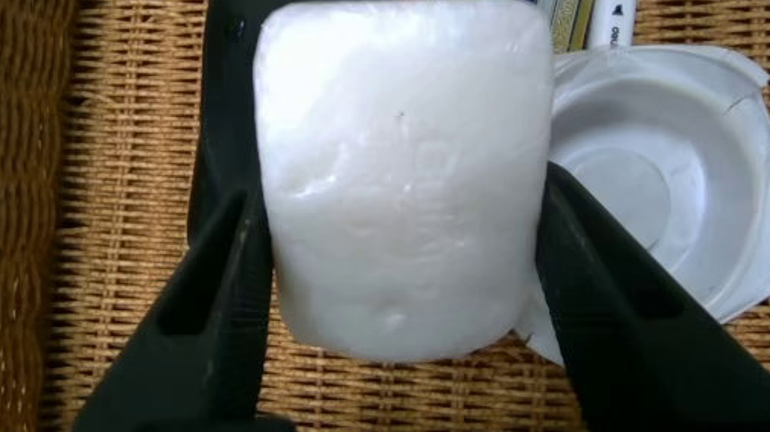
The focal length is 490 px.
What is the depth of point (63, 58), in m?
0.21
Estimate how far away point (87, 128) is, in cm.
21.3
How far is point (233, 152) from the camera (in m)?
0.18
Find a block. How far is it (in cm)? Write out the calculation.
Location: (404, 181)
Opposite edges: (262, 184), (545, 176)
Apparent size = √((545 - 262)² + (184 - 176)²) = 283 px
True size ≈ 6.0 cm
Distance from the camera = focal length · true size / apparent size = 490 · 6.0 / 283 = 10.4 cm
